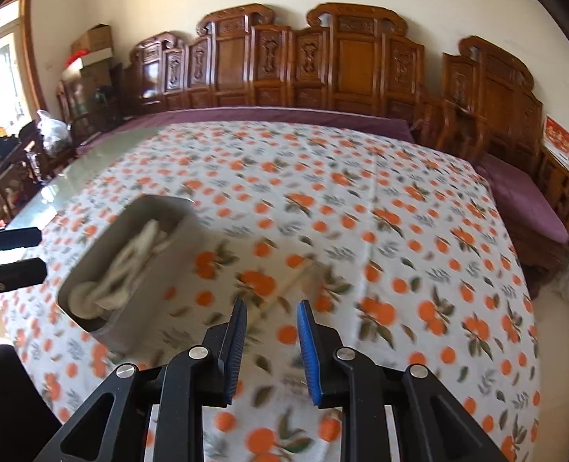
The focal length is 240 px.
Which one's further back, the spot at pixel (232, 271) or the spot at pixel (347, 138)?
the spot at pixel (347, 138)
Which one's further back, the spot at pixel (449, 150) or the blurred chopstick @ (289, 286)?
the spot at pixel (449, 150)
Which one's further back, the spot at pixel (271, 76) or the tray @ (163, 274)?
the spot at pixel (271, 76)
Which one's further back, the spot at pixel (316, 144) or the spot at pixel (301, 97)?
the spot at pixel (301, 97)
Say the depth of the spot at pixel (132, 167). A rough figure will do. Say it as you would aloud.
fifty-three centimetres
